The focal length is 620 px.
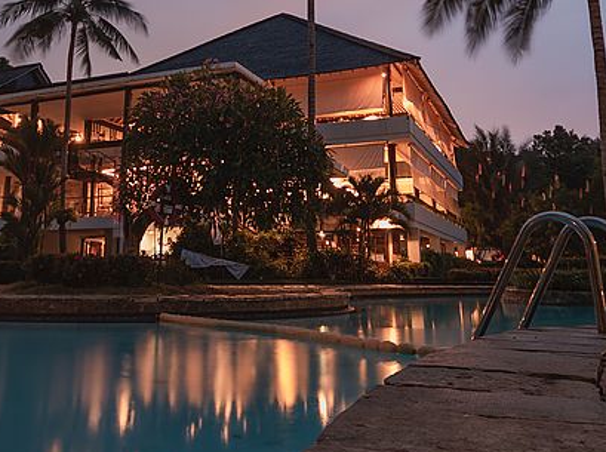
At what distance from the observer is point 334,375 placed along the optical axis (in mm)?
6632

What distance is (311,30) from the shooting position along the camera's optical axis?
22805mm

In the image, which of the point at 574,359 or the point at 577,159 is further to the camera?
the point at 577,159

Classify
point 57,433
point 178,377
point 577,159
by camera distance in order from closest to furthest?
point 57,433 < point 178,377 < point 577,159

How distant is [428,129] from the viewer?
3917 cm

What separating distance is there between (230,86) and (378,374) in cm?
1141

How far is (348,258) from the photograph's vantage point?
23.0 metres

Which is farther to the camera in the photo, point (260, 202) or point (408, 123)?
point (408, 123)

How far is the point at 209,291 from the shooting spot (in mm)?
13640

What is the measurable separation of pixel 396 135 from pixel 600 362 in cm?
2449

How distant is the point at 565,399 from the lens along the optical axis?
8.59 feet

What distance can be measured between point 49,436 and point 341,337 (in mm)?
4782

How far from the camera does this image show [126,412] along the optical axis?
501 cm

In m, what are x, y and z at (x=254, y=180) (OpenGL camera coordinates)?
(-1.24, 1.21, -15.67)

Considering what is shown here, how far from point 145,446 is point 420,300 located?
16.5 meters

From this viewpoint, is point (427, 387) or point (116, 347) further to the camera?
point (116, 347)

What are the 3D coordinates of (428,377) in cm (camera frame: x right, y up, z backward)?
(57, -67, -300)

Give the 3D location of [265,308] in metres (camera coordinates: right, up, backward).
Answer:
(-0.72, -1.52, -12.38)

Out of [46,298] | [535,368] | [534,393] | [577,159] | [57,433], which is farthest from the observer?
[577,159]

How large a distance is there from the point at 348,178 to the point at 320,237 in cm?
262

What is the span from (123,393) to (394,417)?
3956 millimetres

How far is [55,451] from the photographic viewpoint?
13.1 feet

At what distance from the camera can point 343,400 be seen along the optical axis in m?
5.49
